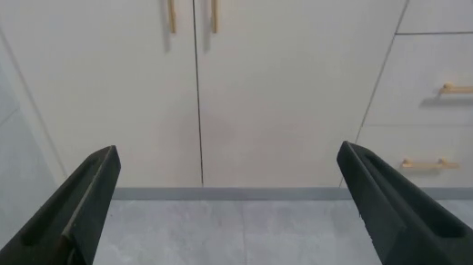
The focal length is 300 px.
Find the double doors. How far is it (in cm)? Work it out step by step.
Position in the image: (283, 91)
Edge pixels: (29, 93), (371, 93)
Size in the image = 371 - 29 = 342 px
Physical size ≈ 80.1 cm
Depth = focal length * physical size / size in the image = 300 * 80.1 / 342 = 70.3 cm
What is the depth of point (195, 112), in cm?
72.3
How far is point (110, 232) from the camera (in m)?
0.906
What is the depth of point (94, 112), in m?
0.719
